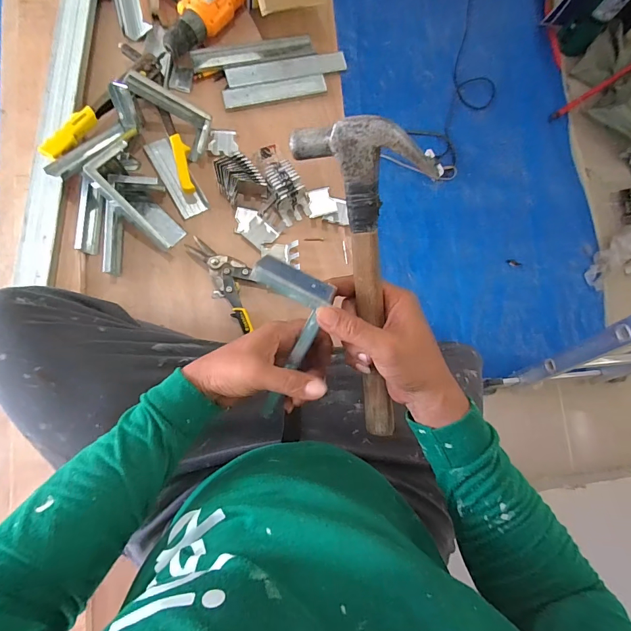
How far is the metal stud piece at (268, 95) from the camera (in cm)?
69.5
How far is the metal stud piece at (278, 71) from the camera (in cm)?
69.4
